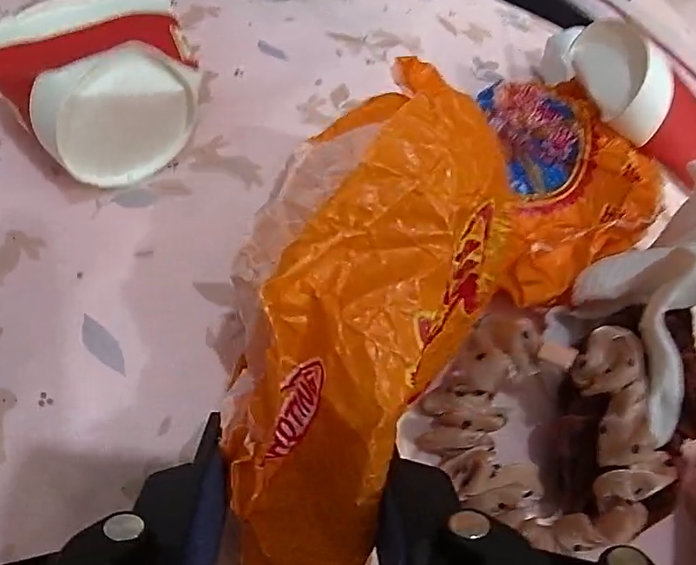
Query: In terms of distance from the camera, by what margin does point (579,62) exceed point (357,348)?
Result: 11.1 cm
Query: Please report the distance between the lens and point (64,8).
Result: 17.3 cm
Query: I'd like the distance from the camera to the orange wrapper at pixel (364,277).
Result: 9.6 cm
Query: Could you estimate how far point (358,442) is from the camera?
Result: 9.2 cm
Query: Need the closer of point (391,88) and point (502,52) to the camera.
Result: Point (391,88)
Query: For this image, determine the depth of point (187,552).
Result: 7.3 cm
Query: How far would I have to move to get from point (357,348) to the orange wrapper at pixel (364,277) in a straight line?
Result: 1.3 cm
